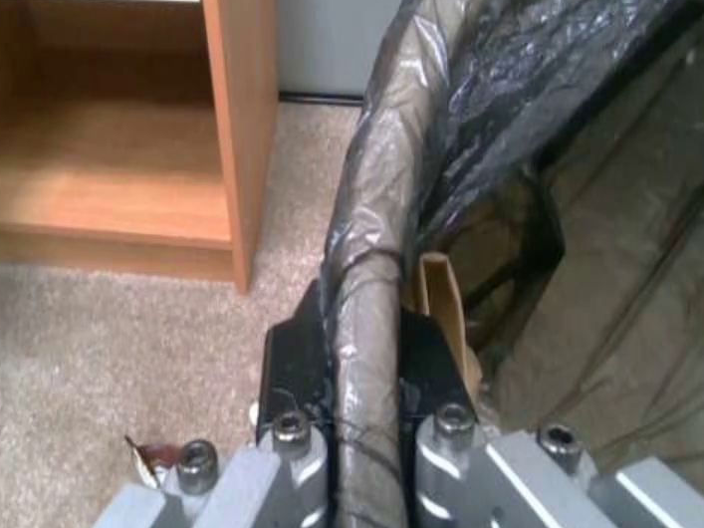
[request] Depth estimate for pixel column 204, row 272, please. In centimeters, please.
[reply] 64cm
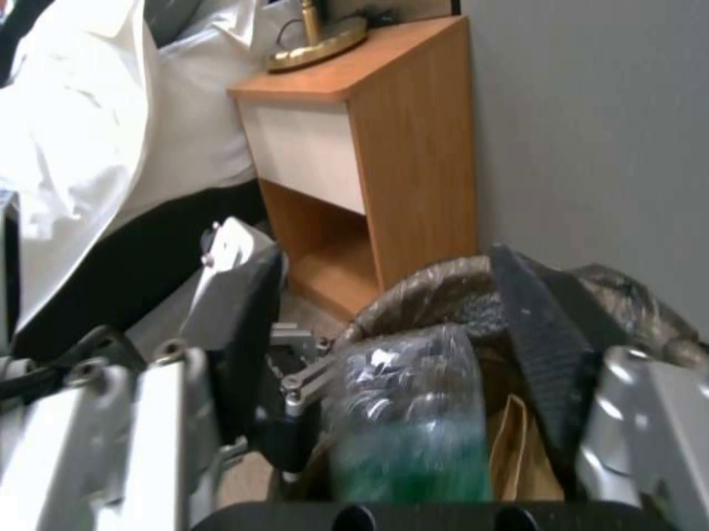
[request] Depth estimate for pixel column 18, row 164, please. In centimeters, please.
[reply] 55cm
